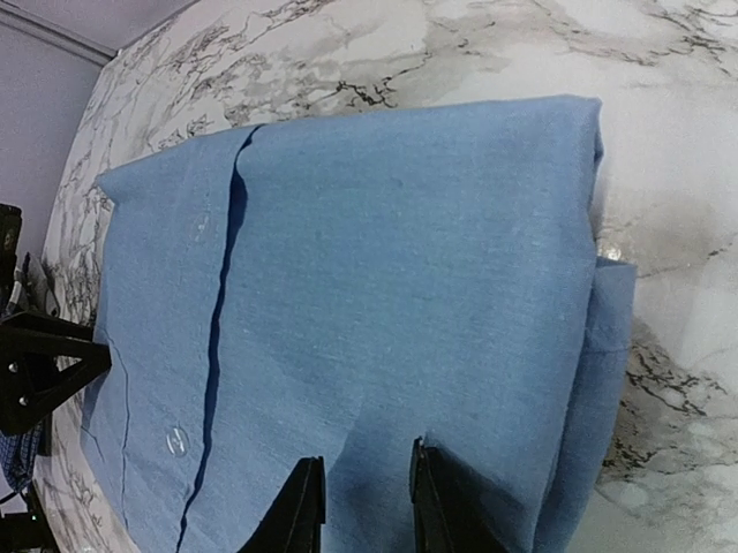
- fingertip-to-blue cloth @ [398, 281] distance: 5.2 cm.
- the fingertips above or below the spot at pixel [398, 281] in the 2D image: Below.
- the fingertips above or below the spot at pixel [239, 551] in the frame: Above.
